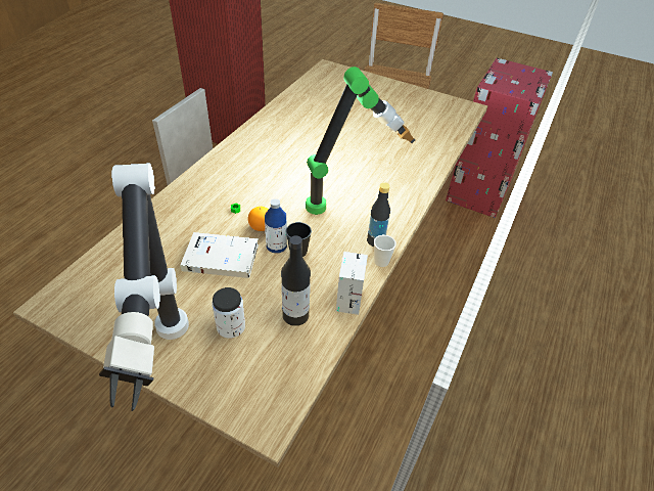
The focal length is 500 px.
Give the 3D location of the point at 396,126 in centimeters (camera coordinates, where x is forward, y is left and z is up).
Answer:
(160.1, -22.3, 37.9)

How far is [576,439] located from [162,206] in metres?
1.880

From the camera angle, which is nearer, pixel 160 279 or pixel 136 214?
pixel 136 214

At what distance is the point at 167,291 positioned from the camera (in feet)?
4.033

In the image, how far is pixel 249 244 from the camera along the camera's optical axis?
1581 mm

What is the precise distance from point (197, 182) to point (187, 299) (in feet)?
1.763

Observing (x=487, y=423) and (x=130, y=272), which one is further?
(x=487, y=423)

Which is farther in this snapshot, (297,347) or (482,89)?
(482,89)

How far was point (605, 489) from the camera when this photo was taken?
1942mm

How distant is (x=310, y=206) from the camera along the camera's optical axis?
1.714 metres

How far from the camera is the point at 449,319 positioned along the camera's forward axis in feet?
8.124

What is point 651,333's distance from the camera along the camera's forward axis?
247.0cm

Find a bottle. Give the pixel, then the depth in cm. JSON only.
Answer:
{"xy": [295, 285], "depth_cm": 128.3}

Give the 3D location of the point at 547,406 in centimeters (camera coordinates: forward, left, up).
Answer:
(217.4, -95.1, -69.5)

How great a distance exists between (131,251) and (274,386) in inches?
20.19

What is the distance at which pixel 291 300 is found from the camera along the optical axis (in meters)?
1.326

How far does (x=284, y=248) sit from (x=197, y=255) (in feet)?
0.881

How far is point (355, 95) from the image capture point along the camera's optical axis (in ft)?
4.809

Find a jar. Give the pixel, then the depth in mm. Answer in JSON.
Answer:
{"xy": [228, 312], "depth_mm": 1289}
